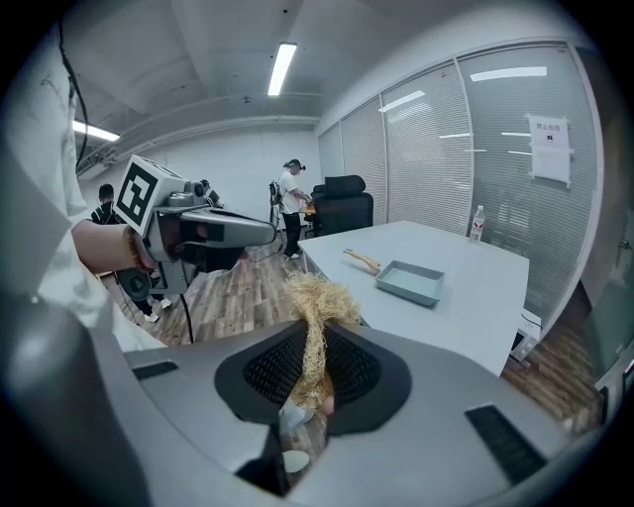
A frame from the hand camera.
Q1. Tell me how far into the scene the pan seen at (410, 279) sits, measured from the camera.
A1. 0.436 meters

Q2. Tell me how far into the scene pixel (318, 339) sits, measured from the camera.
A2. 0.100 meters

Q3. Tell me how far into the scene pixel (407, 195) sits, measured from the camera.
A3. 1.490 meters

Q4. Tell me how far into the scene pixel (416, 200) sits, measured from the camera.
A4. 1.403 meters

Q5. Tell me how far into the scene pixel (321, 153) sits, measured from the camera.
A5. 3.132 meters

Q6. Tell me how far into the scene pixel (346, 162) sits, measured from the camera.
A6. 2.391 meters

